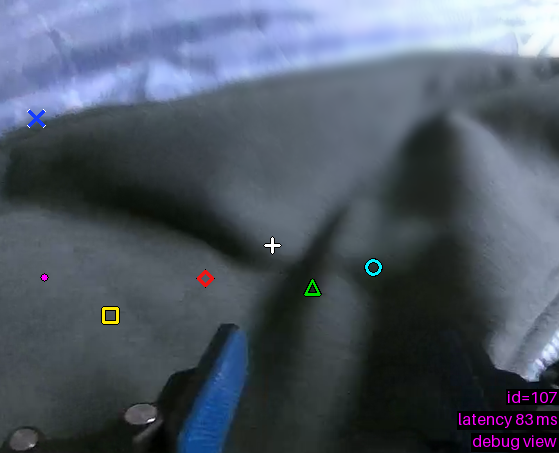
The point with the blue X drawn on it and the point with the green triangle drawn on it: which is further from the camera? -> point with the blue X drawn on it
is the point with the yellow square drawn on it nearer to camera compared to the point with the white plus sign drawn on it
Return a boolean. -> True
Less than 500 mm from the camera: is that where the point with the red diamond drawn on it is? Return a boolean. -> True
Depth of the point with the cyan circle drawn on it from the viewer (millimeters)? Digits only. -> 209
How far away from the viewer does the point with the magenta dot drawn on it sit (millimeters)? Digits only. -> 185
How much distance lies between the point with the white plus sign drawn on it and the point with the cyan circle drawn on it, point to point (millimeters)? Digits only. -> 52
